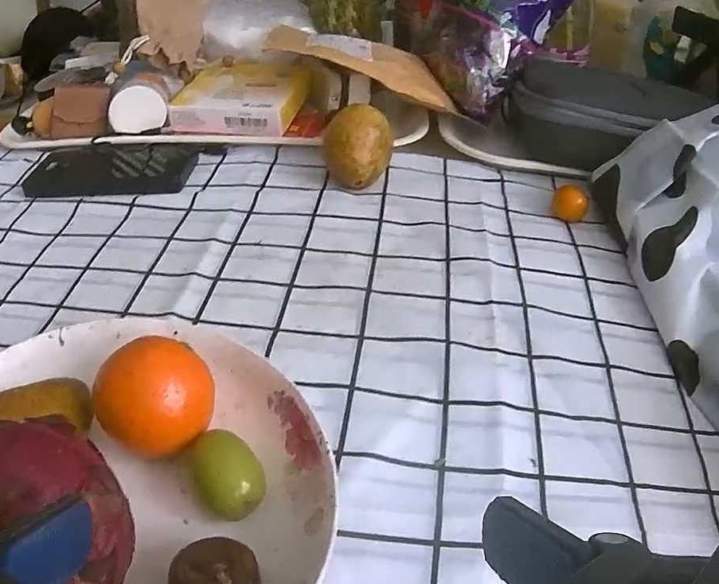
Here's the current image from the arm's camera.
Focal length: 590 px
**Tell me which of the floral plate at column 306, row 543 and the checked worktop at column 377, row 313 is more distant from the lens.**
The checked worktop sits farther back.

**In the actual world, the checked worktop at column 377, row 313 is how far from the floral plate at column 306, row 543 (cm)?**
Best guess: 15.9 centimetres.

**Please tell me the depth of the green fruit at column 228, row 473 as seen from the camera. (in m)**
It's about 0.215 metres away.

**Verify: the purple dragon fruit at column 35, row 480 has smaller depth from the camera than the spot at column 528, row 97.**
Yes

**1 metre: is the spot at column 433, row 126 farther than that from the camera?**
No

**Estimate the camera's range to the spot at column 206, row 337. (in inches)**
About 10.6 inches.

